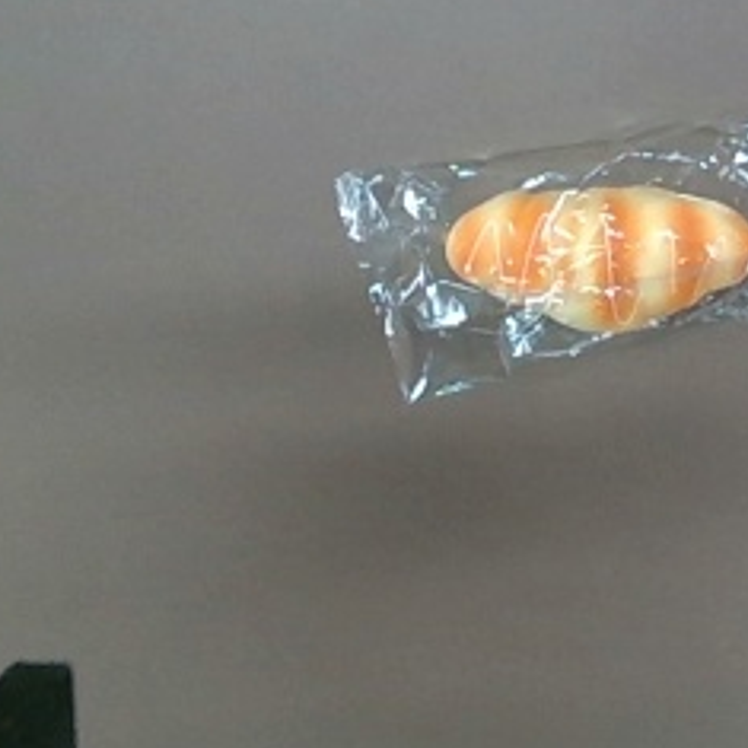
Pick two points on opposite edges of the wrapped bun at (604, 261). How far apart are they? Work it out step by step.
Actual span ≈ 6.5 cm
Endpoints: (604, 189), (604, 335)
Span in the image = 335 - 189 = 146 px
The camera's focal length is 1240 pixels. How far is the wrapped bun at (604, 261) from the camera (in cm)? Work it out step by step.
Depth = focal length × actual span / span in the image = 1240 × 6.5 / 146 = 55.2 cm
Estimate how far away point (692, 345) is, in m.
0.546
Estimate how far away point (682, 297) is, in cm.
52.4
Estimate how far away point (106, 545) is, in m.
0.553
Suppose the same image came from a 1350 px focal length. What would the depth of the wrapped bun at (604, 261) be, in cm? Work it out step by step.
Depth = focal length × actual span / span in the image = 1350 × 6.5 / 146 = 60.1 cm
